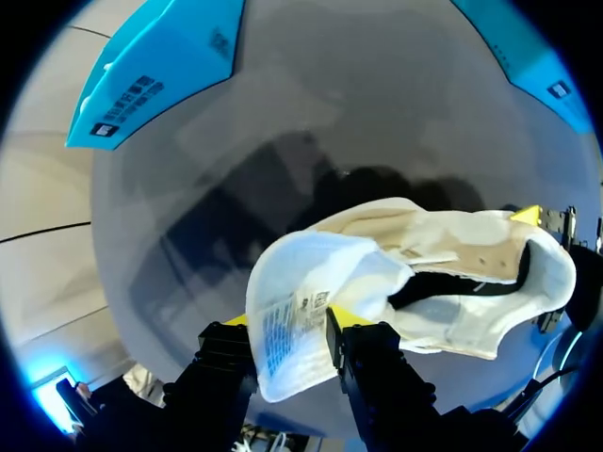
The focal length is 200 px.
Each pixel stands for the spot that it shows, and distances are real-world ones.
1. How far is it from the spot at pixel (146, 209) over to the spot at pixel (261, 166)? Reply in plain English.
They're about 220 mm apart.
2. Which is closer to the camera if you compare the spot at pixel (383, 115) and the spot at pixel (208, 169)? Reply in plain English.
Closer: the spot at pixel (383, 115)
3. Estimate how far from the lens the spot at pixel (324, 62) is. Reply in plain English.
The camera is 163 mm from the spot at pixel (324, 62).
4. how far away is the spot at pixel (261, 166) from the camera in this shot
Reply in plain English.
That's 196 mm.
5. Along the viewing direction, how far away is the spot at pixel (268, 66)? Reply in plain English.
That's 178 mm.
